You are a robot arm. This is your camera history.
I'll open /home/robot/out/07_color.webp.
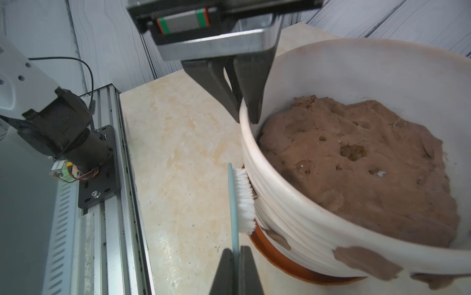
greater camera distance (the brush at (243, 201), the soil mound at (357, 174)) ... the soil mound
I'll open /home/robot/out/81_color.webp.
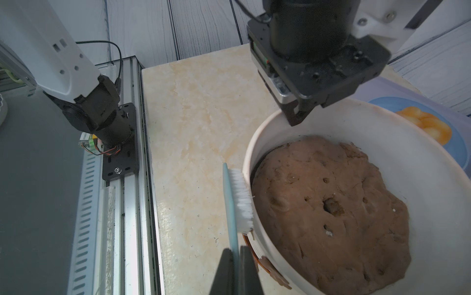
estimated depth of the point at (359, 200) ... 18.6 cm
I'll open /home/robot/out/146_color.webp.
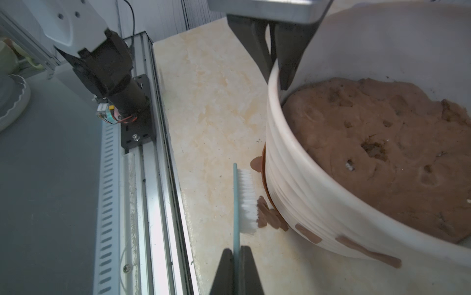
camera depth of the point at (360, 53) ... 17.6 cm
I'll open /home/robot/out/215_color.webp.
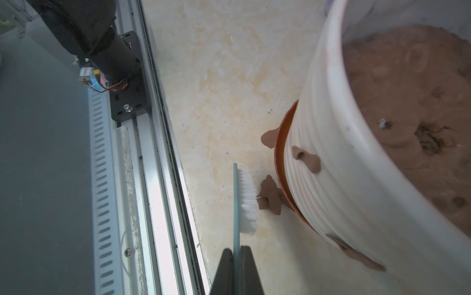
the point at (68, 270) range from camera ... 23.2 cm
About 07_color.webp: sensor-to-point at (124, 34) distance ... 49.9 cm
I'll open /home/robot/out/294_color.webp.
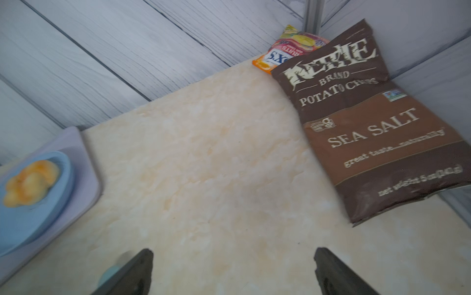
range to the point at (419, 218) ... 18.4 cm
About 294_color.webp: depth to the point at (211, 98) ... 35.5 cm
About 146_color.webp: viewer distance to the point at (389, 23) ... 16.0 cm
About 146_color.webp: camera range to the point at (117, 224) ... 27.5 cm
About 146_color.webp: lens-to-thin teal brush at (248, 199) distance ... 10.9 cm
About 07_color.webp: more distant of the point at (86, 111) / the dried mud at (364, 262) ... the point at (86, 111)
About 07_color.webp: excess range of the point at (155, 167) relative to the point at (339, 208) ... 20.2 cm
